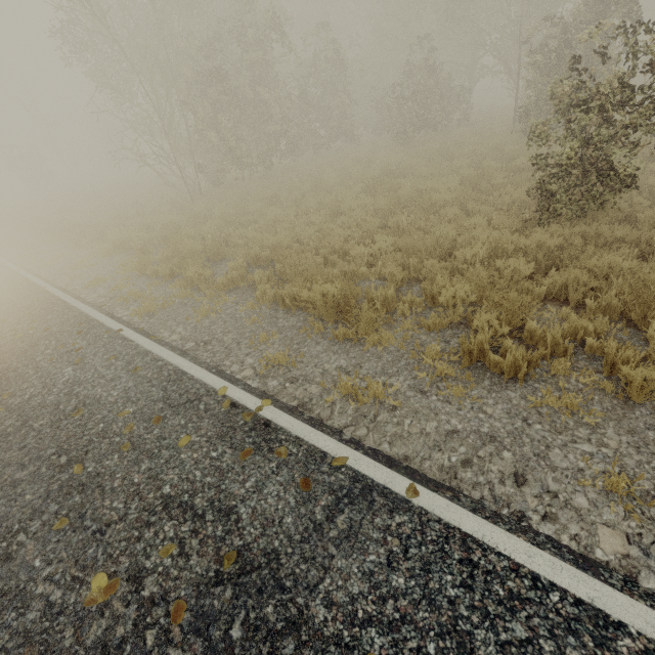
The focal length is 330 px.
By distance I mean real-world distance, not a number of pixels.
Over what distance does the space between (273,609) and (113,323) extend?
19.4ft

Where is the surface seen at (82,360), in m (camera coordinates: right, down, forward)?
(-3.95, 0.54, 5.27)

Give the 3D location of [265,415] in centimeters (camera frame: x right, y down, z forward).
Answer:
(-70, 99, 370)

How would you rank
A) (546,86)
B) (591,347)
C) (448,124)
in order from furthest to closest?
(448,124), (546,86), (591,347)

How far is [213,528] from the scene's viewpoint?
2.70 meters

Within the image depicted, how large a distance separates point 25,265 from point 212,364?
11.7 meters

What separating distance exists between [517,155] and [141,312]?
12416 millimetres

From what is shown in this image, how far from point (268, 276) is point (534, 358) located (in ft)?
16.0

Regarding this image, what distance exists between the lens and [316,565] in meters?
2.36

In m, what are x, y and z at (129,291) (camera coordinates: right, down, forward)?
(-4.83, -0.89, 7.98)

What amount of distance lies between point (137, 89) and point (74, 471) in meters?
23.4

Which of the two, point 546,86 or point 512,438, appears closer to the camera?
point 512,438

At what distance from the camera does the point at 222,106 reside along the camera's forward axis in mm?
14641

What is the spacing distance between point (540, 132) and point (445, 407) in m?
5.42

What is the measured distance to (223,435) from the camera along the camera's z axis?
3.53 metres

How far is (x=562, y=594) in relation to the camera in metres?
2.04

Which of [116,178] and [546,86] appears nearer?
[546,86]

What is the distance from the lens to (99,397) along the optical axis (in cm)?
439

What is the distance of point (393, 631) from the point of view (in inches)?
78.8

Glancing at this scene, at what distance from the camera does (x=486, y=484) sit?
9.17ft

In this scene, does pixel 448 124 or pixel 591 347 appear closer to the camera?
pixel 591 347

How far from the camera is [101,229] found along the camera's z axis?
12672 mm

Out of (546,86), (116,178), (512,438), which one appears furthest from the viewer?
(116,178)
